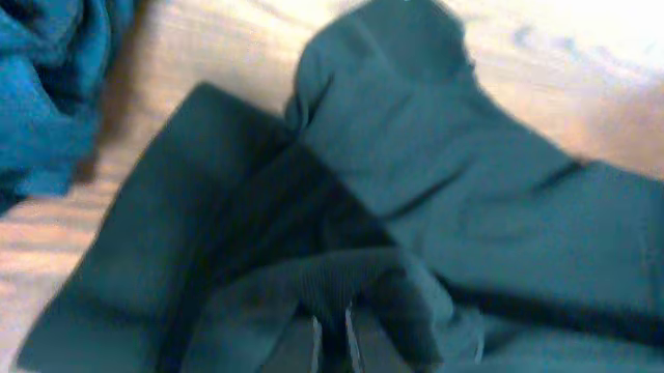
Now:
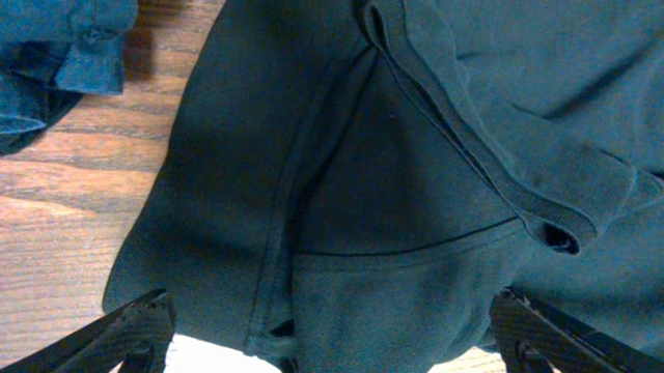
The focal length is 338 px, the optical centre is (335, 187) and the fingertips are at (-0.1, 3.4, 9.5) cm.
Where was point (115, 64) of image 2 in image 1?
[66, 176]
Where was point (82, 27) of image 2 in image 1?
[50, 156]
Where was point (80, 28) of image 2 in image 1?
[48, 157]
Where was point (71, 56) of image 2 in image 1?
[33, 172]
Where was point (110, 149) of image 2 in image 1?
[46, 236]
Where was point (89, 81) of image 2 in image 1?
[42, 188]
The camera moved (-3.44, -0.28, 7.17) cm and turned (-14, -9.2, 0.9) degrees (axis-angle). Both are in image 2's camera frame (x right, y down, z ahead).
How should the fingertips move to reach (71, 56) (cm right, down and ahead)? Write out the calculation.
In image 1: (33, 172)
Lens distortion: too large to triangulate
Estimated depth ≈ 12.4 cm
Right of the camera = (x - centre x) * depth / focal length = (71 - 335) * 12.4 / 338 = -9.7 cm
Down from the camera = (y - centre y) * depth / focal length = (56 - 187) * 12.4 / 338 = -4.8 cm
From the fingertips = (right, down, depth) - fingertips = (-9.7, -4.8, 12.4) - (-0.1, 3.4, 9.5) = (-9.6, -8.2, 2.9) cm
Is that point where the fingertips would close? no
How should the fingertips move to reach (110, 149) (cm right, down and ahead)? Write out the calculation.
In image 1: (46, 236)
Lens distortion: small, but the shift is too small to rely on once the turn is undone
Estimated depth ≈ 15.7 cm
Right of the camera ≈ -10.6 cm
Down from the camera ≈ -1.8 cm
From the fingertips = (right, down, depth) - fingertips = (-10.6, -1.8, 15.7) - (-0.1, 3.4, 9.5) = (-10.5, -5.2, 6.2) cm
Is that point where the fingertips would close? no
